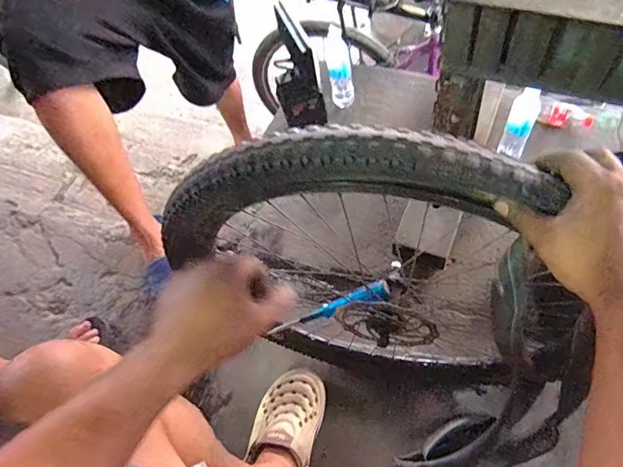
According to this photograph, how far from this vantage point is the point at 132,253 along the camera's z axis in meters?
1.130

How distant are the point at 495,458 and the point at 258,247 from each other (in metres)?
0.688

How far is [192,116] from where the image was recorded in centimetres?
205.1

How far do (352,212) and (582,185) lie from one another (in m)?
0.739

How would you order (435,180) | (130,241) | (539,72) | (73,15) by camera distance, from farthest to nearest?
(130,241) > (73,15) > (539,72) > (435,180)

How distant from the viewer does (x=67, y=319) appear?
110.4cm

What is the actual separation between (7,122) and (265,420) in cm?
151.0

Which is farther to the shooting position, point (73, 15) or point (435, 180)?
point (73, 15)

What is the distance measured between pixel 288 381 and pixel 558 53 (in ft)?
2.432

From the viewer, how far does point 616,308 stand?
280mm

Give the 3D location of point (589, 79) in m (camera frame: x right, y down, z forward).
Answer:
(0.423, -0.234, 0.606)

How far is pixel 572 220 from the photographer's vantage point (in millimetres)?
311

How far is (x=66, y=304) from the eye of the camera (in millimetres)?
1125

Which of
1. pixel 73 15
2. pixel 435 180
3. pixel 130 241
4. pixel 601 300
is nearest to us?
pixel 601 300

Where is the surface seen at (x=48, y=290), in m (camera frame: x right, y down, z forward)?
(-0.630, 0.145, 1.145)

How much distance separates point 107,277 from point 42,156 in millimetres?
892

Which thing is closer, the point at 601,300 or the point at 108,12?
the point at 601,300

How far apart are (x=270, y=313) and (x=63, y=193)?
140.9 cm

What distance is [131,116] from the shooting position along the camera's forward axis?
73.24 inches

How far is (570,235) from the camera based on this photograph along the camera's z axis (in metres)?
0.310

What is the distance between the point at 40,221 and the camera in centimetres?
125.5

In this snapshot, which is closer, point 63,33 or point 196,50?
point 63,33

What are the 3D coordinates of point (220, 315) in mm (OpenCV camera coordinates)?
(-83, 79, 420)
